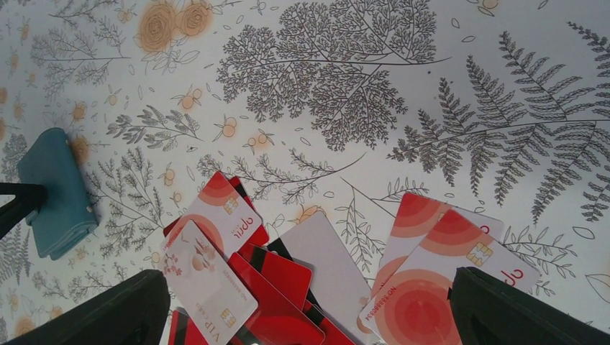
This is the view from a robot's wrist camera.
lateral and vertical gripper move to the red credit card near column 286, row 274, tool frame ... 17 mm to the left and 76 mm down
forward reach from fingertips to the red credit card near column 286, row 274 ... 85 mm
